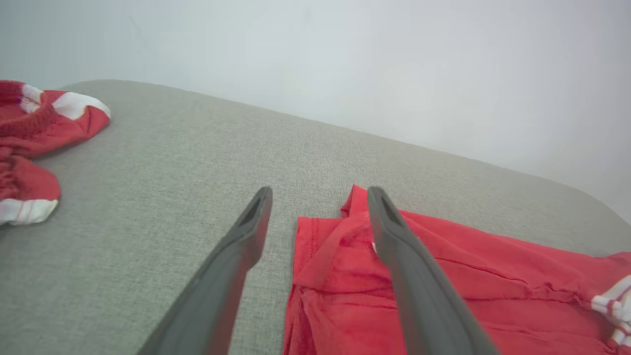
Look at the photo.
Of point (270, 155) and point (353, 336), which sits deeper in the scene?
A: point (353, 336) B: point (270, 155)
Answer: B
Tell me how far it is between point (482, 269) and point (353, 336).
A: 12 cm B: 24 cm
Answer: A
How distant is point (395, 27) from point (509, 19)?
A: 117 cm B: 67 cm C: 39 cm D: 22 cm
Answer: D
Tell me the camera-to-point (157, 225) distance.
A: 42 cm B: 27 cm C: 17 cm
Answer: C
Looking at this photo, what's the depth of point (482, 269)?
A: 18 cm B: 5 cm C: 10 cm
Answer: A
